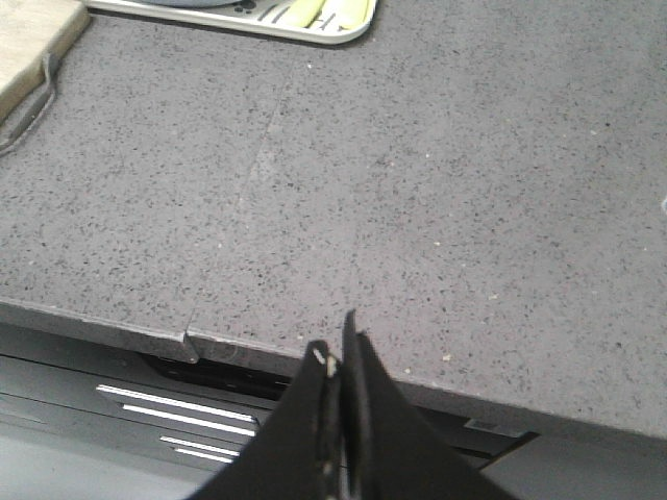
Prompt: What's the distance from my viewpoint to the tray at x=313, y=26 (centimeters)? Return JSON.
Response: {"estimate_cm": 41.5}

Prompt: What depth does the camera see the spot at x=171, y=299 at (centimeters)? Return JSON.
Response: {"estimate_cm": 29.0}

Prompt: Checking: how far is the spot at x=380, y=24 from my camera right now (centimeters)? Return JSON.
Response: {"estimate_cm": 42.8}

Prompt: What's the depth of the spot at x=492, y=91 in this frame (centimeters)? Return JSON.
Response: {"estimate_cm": 38.7}

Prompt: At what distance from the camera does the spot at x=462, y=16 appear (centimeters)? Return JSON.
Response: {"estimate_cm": 43.7}

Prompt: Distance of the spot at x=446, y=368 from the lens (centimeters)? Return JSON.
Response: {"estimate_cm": 27.1}

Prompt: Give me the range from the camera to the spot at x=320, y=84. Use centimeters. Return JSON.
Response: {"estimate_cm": 38.7}

